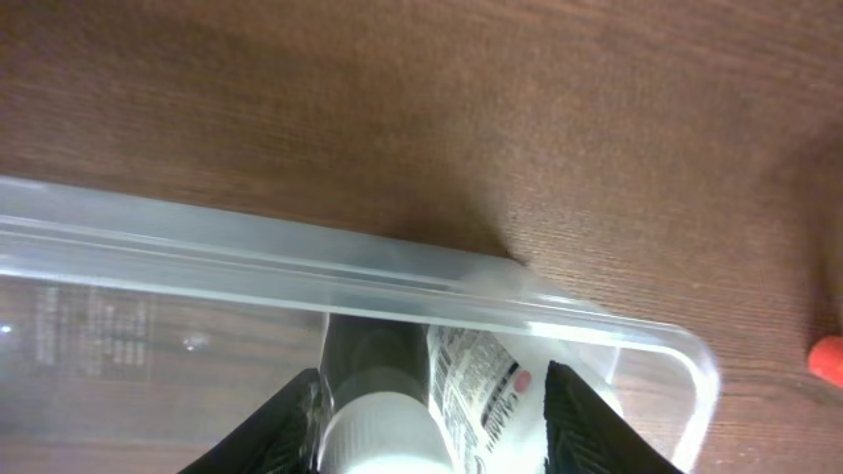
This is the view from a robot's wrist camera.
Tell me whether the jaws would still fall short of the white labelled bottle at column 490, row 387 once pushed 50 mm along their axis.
No.

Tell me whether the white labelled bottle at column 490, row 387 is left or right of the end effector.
right

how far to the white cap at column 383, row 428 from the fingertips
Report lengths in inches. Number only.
0.4

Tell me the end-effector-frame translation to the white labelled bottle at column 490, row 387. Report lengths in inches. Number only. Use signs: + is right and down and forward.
(0.9, 1.1, 1.2)

